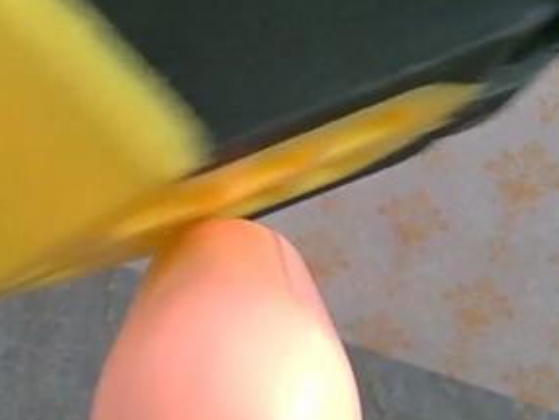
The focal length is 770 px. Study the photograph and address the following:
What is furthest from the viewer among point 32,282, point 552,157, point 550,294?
point 550,294

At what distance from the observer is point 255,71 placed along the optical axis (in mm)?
65

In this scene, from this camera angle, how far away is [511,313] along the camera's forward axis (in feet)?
2.197

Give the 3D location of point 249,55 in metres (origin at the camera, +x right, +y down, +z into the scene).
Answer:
(-0.003, -0.013, 0.066)

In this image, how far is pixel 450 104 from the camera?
3.49 inches

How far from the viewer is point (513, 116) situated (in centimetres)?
60.3

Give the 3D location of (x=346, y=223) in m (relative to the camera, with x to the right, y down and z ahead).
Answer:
(0.057, 0.012, 0.679)

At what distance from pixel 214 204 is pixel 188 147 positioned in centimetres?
2.2

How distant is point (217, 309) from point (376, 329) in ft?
2.188

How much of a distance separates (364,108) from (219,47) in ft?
0.050

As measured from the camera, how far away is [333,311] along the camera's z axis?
718mm

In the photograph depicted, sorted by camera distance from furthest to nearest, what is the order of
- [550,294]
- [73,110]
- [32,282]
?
1. [550,294]
2. [32,282]
3. [73,110]

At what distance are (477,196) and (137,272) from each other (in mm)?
296

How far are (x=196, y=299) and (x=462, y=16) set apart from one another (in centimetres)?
3.3

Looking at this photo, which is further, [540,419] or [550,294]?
[550,294]

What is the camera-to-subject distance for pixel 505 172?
62.2 centimetres

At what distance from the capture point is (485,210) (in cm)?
63.9

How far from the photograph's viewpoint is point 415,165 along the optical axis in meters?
0.640

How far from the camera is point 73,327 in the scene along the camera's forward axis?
1.953 feet

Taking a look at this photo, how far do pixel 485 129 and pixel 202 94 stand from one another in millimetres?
574

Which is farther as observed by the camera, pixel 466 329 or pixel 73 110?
pixel 466 329

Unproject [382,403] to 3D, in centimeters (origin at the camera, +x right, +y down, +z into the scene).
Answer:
(7.6, 14.6, 59.0)

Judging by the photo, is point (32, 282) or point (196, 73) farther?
point (32, 282)
